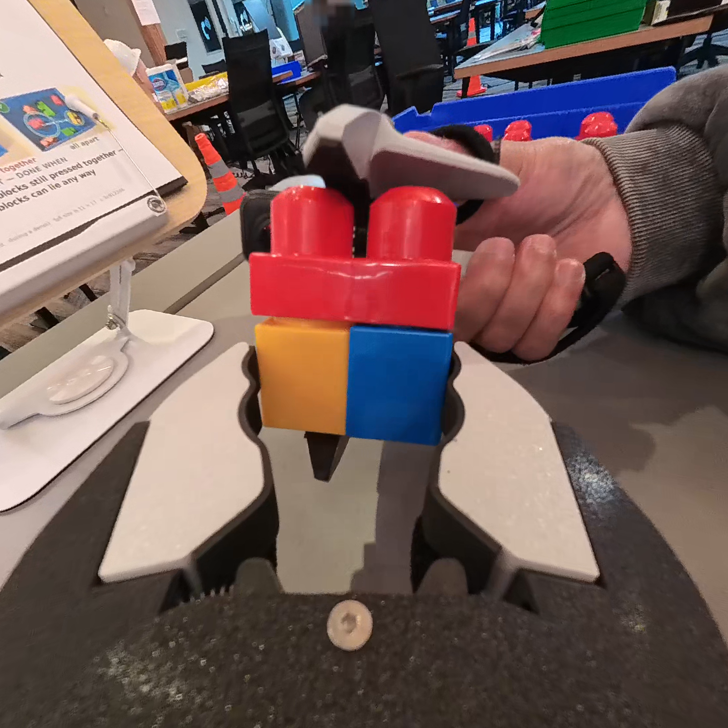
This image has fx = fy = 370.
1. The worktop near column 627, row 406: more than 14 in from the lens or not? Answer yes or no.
no
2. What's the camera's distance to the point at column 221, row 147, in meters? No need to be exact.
2.74 m
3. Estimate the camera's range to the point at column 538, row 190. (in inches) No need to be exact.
7 in
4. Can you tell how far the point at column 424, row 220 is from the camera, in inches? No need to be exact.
4 in
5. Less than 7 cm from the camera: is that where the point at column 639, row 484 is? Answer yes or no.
no
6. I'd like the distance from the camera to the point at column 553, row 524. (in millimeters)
66 mm
